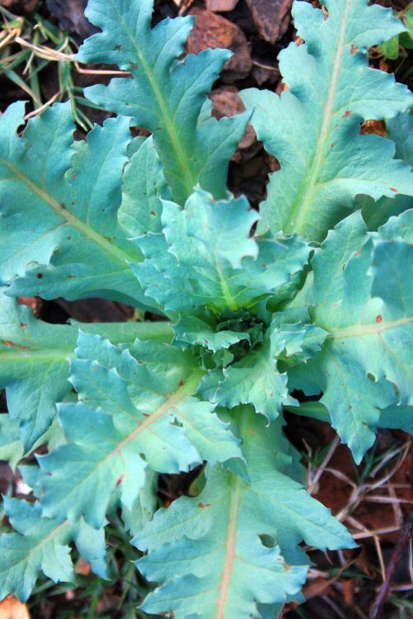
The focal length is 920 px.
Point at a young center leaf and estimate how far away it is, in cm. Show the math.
Position in the image: (215, 257)
Endpoints: (134, 266), (307, 257)
Size in the image = sqrt((307 - 134)^2 + (266 - 257)^2) = 173 px
True size: about 9.3 cm
Depth = focal length * true size / size in the image = 920 * 9.3 / 173 = 49.5 cm
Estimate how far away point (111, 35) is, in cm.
52.7
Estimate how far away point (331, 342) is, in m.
0.512
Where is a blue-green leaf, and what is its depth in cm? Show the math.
Position in the image: (125, 432)
Endpoints: (41, 499), (201, 374)
Size in the image = sqrt((201 - 41)^2 + (499 - 374)^2) = 203 px
True size: about 10.5 cm
Depth = focal length * true size / size in the image = 920 * 10.5 / 203 = 47.6 cm
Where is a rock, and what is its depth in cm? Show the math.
Position in the image: (220, 39)
Endpoints: (191, 9), (248, 73)
Size in the image = sqrt((248 - 191)^2 + (73 - 9)^2) = 86 px
True size: about 5.9 cm
Depth = focal length * true size / size in the image = 920 * 5.9 / 86 = 63.1 cm
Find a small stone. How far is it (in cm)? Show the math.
Position in the image: (231, 109)
Endpoints: (220, 87), (251, 157)
Size in the image = sqrt((251 - 220)^2 + (157 - 87)^2) = 77 px
True size: about 5.2 cm
Depth = focal length * true size / size in the image = 920 * 5.2 / 77 = 62.1 cm
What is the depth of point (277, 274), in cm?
49.9
